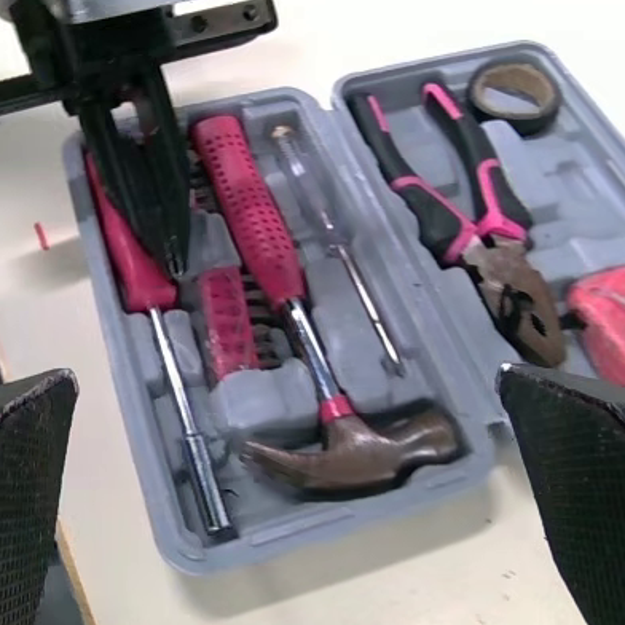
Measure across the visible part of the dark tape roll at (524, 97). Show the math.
Physical size ≈ 4.2 cm
Edges: (472, 79), (558, 109)
Apparent size = sqrt((558 - 472)^2 + (109 - 79)^2) = 91 px
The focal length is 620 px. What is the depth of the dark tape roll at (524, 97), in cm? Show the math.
Depth = focal length * physical size / apparent size = 620 * 4.2 / 91 = 28.6 cm
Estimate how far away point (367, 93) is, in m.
0.298
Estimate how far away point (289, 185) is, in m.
0.278
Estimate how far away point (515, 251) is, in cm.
24.9
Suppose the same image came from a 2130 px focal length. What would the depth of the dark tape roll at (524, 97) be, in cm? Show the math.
Depth = focal length * physical size / apparent size = 2130 * 4.2 / 91 = 98.3 cm
